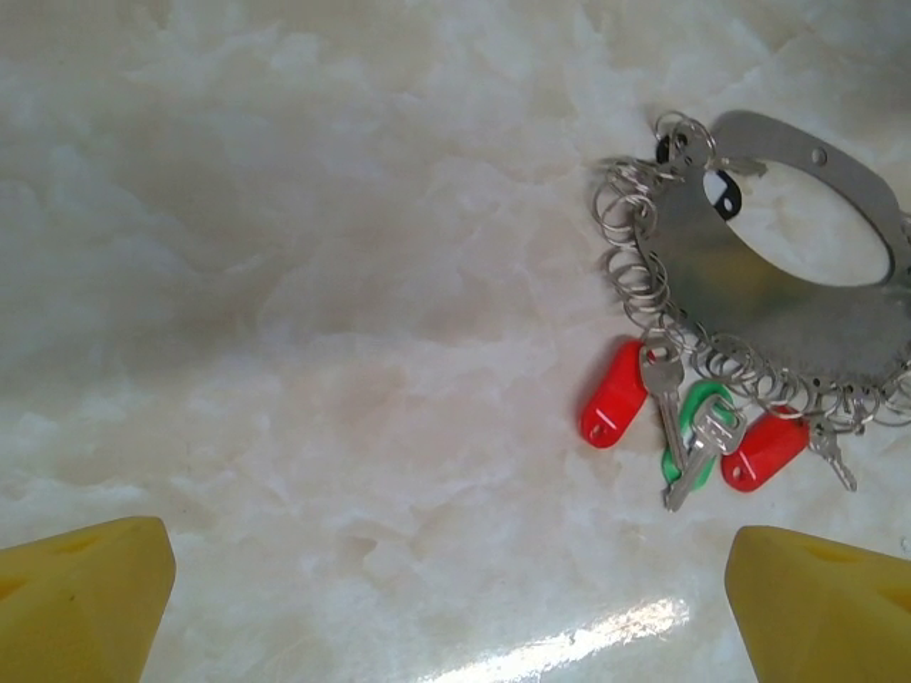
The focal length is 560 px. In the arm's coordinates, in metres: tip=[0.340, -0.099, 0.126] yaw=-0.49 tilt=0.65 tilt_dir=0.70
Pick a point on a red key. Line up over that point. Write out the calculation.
Red key: pixel (618, 399)
Spot straight below the gripper: (362, 484)
Error right in the image ≈ 0.099 m
Error up in the image ≈ 0.033 m
Image right, in the arm's axes = (cos(yaw), sin(yaw)) = (cos(-0.49), sin(-0.49)) = (0.882, -0.471)
Image up, in the arm's axes = (-sin(yaw), cos(yaw)) = (0.471, 0.882)
Move = error right * image right + error up * image up = 0.099 * (0.882, -0.471) + 0.033 * (0.471, 0.882) = (0.103, -0.018) m
Goal = tip + move = (0.340, -0.099) + (0.103, -0.018) = (0.443, -0.117) m
Length of the move = sqrt(0.103^2 + (-0.018)^2) = 0.105 m
Lined up to begin with (within 0.02 m)? 0.105 >= 0.02, so no
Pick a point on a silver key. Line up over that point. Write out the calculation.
Silver key: pixel (716, 437)
Spot straight below the gripper: (362, 484)
Error right in the image ≈ 0.151 m
Error up in the image ≈ 0.017 m
Image right, in the arm's axes = (cos(yaw), sin(yaw)) = (cos(-0.49), sin(-0.49)) = (0.882, -0.471)
Image up, in the arm's axes = (-sin(yaw), cos(yaw)) = (0.471, 0.882)
Move = error right * image right + error up * image up = 0.151 * (0.882, -0.471) + 0.017 * (0.471, 0.882) = (0.141, -0.056) m
Goal = tip + move = (0.340, -0.099) + (0.141, -0.056) = (0.481, -0.155) m
Length of the move = sqrt(0.141^2 + (-0.056)^2) = 0.152 m
Lined up to begin with (within 0.02 m)? 0.152 >= 0.02, so no
